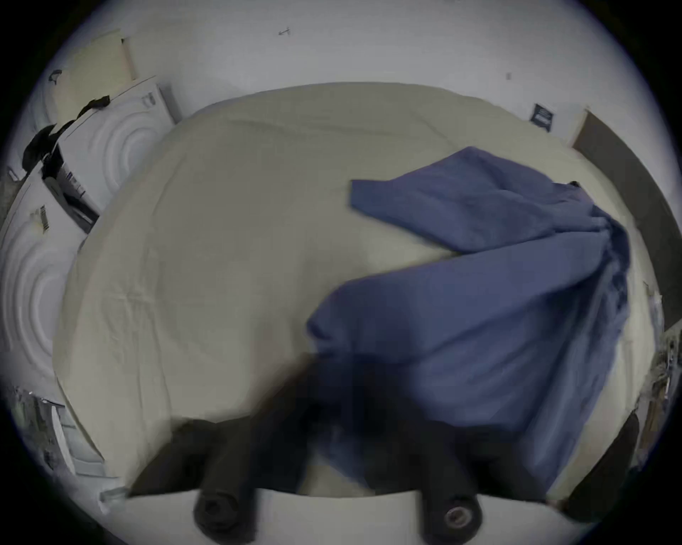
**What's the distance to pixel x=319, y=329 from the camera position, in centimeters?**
11.9 cm

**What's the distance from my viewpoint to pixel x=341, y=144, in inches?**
8.9 in

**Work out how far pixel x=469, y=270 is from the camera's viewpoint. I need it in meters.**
0.123 m

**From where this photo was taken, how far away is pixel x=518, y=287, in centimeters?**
11.4 cm

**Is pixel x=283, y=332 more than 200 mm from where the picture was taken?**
no

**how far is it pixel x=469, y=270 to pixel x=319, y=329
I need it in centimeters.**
10.9 cm

